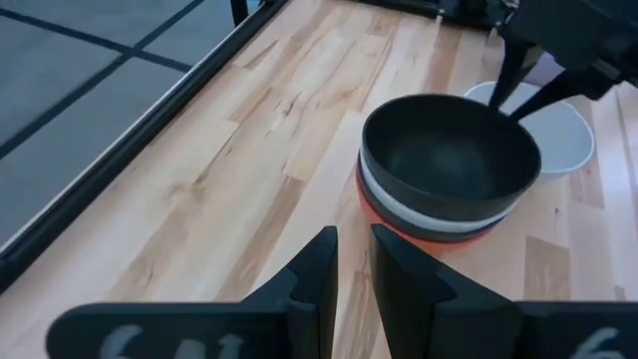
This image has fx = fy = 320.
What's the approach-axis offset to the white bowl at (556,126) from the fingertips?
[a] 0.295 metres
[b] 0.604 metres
[a]
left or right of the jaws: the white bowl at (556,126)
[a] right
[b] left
[a]
